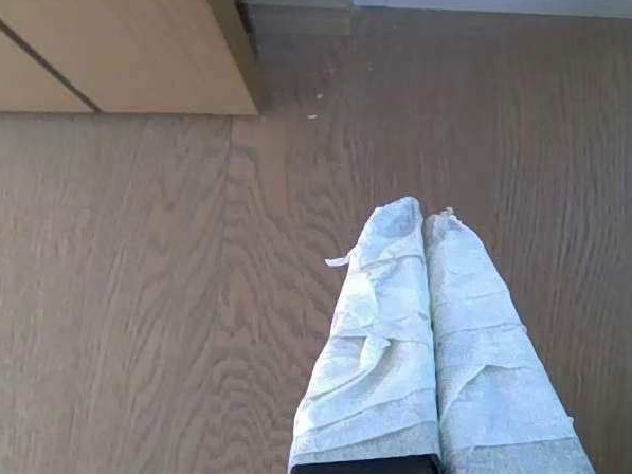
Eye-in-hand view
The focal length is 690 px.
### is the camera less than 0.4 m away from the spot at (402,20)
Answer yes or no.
no

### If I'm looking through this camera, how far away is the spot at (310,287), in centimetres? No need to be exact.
The spot at (310,287) sits about 67 cm away.

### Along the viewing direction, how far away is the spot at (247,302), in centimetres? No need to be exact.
Close to 67 cm.

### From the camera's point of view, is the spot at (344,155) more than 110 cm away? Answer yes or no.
no

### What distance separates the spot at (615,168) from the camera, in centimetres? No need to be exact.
Roughly 68 cm from the viewpoint.

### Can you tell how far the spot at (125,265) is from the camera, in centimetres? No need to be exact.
Somewhere near 67 cm.

